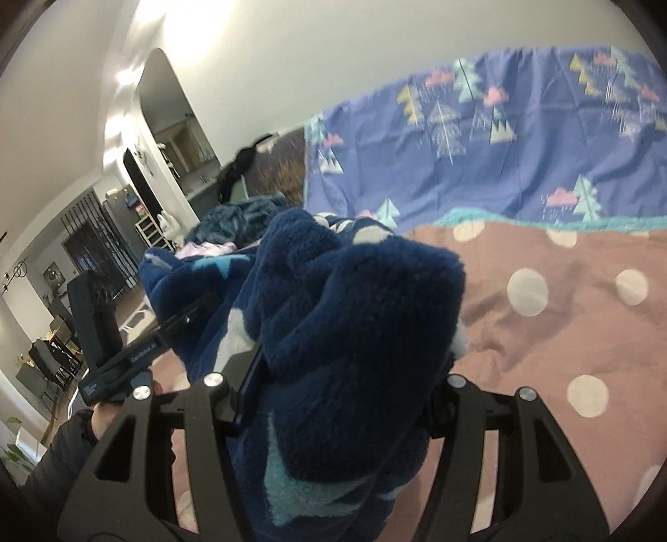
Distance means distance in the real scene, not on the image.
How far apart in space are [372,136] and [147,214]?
3911mm

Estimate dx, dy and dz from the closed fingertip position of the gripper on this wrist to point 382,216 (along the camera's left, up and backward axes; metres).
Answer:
(-0.144, 0.182, -0.619)

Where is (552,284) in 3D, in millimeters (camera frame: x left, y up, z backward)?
(-297, -26, -253)

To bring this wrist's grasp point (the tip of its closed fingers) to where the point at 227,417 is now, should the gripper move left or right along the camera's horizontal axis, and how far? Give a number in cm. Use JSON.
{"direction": "left", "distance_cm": 3.4}

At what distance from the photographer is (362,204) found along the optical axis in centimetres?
80.9

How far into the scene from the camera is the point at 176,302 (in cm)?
18.4

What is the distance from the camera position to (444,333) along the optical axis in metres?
0.066

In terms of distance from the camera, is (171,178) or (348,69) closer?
(348,69)

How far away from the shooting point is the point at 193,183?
3037 mm

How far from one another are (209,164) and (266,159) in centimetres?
278.9

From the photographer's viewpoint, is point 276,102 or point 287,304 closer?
point 287,304

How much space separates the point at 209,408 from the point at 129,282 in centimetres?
474.7

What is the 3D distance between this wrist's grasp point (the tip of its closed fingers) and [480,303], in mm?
267

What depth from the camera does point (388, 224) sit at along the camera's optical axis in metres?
0.724

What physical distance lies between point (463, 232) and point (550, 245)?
159 millimetres

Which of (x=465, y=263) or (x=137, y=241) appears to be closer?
(x=465, y=263)

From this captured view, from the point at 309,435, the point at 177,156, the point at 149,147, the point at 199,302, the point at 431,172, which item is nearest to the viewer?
the point at 309,435

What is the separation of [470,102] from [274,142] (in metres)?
0.838

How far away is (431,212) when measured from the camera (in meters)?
0.662

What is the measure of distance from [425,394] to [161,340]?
0.202 m

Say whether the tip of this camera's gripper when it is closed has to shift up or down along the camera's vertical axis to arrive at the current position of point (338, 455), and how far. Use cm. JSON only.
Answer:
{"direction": "down", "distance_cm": 2.3}

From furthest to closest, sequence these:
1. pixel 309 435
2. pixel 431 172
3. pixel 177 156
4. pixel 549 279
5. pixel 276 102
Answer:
pixel 177 156 > pixel 276 102 > pixel 431 172 > pixel 549 279 > pixel 309 435

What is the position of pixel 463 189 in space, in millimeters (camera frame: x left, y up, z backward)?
(-348, 206, -609)

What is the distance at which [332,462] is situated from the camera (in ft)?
0.212

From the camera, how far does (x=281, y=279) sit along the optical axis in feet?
0.303

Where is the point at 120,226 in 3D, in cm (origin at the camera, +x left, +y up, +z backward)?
(339.4, 61.6, -299.1)

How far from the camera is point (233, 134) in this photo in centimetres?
137.1
